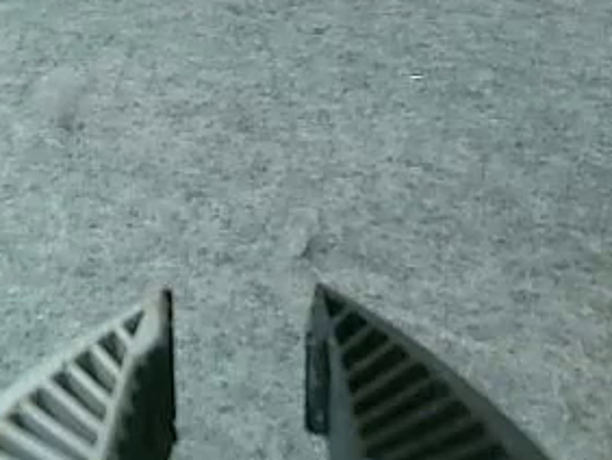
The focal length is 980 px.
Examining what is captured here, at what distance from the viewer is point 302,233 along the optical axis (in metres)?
0.342

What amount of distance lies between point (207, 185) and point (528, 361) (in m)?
0.127

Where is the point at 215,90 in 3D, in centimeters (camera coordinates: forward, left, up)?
(39.1, 3.6, 5.6)

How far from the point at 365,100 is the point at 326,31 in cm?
4.9

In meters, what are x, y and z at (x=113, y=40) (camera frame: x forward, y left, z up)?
(0.411, 0.082, 0.081)

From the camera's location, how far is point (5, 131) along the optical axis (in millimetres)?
370

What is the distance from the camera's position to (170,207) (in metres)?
0.346

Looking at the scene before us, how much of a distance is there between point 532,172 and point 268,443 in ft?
0.492

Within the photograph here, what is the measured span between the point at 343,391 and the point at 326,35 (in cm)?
31.8

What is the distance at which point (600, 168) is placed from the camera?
0.369 metres

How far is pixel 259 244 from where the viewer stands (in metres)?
0.339

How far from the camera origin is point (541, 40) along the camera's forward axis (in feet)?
1.384

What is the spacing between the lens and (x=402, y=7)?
0.436 meters

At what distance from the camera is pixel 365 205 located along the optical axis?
351 mm

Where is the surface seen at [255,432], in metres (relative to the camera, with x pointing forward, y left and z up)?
(0.286, 0.015, -0.058)

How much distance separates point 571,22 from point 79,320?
0.253m

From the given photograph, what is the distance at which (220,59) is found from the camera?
1.327 feet

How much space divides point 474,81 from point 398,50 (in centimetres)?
3.5
